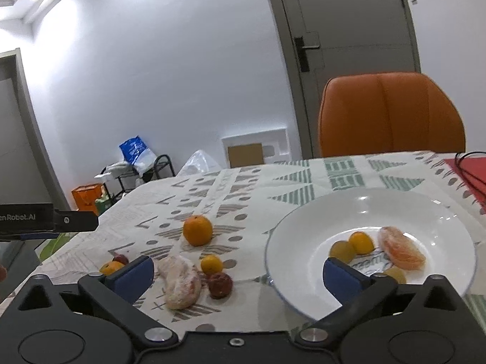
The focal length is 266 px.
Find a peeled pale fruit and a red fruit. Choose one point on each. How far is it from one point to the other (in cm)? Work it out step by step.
Peeled pale fruit: pixel (181, 281), depth ≈ 26.4 cm
Red fruit: pixel (220, 285), depth ≈ 25.1 cm
Offset across the image ≈ 4.2 cm
Depth offset = 26.4 - 25.1 = 1.3 cm
Straight-line distance = sqrt(offset across the image^2 + depth offset^2) = sqrt(4.2^2 + 1.3^2) = 4.4 cm
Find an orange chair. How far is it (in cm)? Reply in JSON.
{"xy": [391, 113], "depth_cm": 67.6}
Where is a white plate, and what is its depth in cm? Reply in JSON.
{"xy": [449, 216], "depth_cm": 21.0}
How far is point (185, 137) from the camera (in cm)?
192.5
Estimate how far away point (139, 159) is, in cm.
190.0
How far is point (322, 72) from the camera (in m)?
1.466
